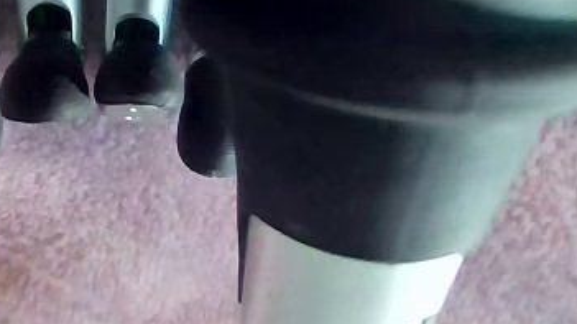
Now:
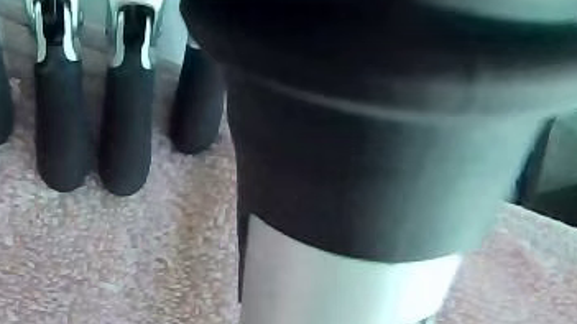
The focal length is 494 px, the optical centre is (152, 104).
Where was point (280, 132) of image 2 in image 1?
on the gripper
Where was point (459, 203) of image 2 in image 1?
on the gripper
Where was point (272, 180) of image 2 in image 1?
on the gripper
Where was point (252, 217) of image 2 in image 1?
on the gripper
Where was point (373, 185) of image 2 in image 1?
on the gripper
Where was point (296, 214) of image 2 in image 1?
on the gripper
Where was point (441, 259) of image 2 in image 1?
on the gripper
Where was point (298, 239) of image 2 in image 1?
on the gripper
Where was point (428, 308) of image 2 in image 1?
on the gripper
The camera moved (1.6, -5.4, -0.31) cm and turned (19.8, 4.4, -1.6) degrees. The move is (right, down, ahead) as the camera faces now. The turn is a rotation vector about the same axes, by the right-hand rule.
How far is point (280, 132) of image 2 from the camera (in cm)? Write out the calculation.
In image 1: it moves with the camera, so can't triangulate
Estimated depth ≈ 6.6 cm
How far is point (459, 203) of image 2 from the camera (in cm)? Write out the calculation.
In image 1: it moves with the camera, so can't triangulate
Estimated depth ≈ 6.4 cm
